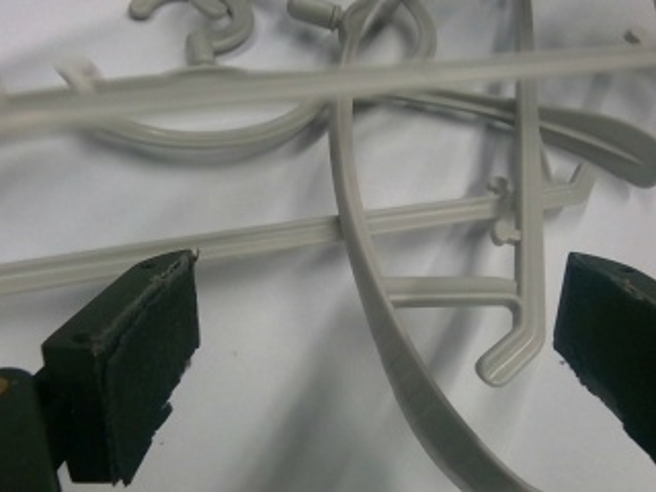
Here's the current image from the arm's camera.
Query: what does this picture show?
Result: it shows a jumble of light grey plastic hangers on a pale surface, with two dark gripper fingers at the edges.
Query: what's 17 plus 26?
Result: 17 plus 26 is 43.
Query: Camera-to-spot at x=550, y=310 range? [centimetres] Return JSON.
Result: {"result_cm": 19}
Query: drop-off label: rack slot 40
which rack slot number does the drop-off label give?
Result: the label gives rack slot 40.
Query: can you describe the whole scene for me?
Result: several light grey plastic hangers are tangled together, with their bars and curved arms crossing over each other on a pale surface. two dark gripper fingers with rough, worn edges reach in from the lower left and right. the nearest bar across the top is a bit blurry.
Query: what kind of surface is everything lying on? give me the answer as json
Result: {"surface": "plain, smooth, white or light grey"}
